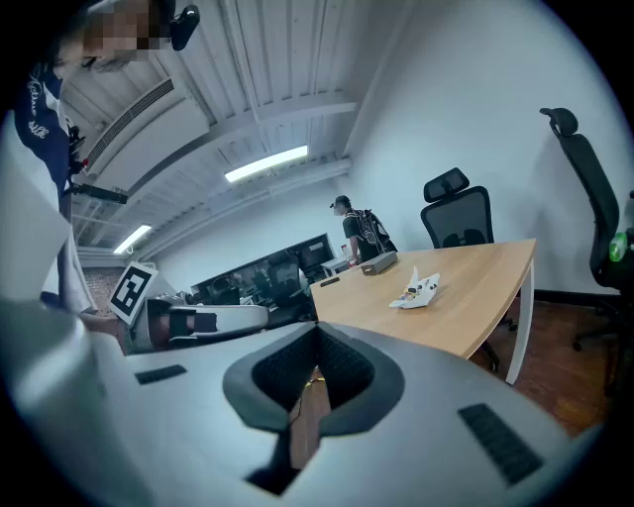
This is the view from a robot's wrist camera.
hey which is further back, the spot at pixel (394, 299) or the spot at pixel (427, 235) spot at pixel (427, 235)
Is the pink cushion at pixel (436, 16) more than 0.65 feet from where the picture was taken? not in the image
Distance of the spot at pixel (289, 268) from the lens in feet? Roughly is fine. 6
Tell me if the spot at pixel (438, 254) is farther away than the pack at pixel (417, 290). yep
